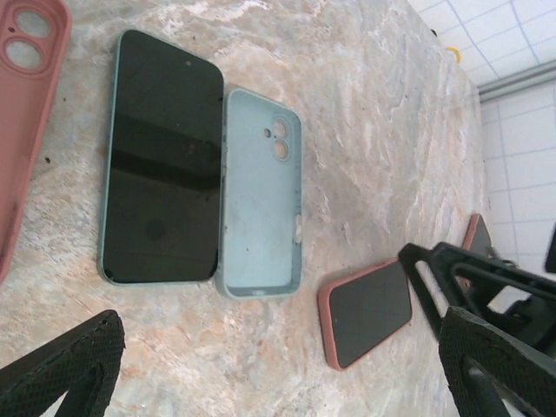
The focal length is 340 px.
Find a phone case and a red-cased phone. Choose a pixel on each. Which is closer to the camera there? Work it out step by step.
Phone case: pixel (261, 191), depth ≈ 26.1 cm
Red-cased phone: pixel (365, 311), depth ≈ 31.7 cm
Compare the depths: 26.1 < 31.7
Answer: phone case
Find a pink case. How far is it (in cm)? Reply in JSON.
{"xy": [27, 104], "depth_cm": 16.0}
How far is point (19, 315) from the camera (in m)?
0.152
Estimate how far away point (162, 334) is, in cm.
19.6
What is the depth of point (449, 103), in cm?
59.0
